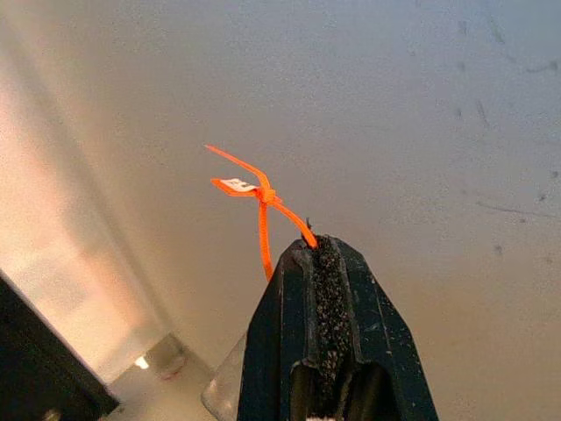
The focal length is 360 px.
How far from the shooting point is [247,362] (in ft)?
0.243

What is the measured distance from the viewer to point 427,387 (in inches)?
2.67

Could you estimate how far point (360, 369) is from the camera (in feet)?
0.219

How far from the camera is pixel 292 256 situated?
3.78 inches

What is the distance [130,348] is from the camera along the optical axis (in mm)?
916

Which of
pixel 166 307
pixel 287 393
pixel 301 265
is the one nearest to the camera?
pixel 287 393

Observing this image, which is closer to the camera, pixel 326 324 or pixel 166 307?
pixel 326 324

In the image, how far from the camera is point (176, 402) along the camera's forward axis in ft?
2.825

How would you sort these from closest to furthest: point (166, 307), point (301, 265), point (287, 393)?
point (287, 393) → point (301, 265) → point (166, 307)

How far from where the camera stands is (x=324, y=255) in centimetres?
9.5

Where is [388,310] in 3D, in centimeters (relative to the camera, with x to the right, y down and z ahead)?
(2.3, 2.2, 7.8)

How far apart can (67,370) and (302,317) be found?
97.9 centimetres

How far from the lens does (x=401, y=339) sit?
0.072 meters

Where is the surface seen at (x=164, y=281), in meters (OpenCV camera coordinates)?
(-0.267, 0.164, 0.806)

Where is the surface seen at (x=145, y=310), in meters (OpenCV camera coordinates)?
(-0.329, 0.244, 0.856)

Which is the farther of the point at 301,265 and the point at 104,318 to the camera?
the point at 104,318

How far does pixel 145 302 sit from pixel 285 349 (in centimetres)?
86.6

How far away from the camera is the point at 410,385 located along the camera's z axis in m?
0.066

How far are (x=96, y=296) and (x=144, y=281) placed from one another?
0.128 meters

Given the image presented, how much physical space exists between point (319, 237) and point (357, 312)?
1.33 inches
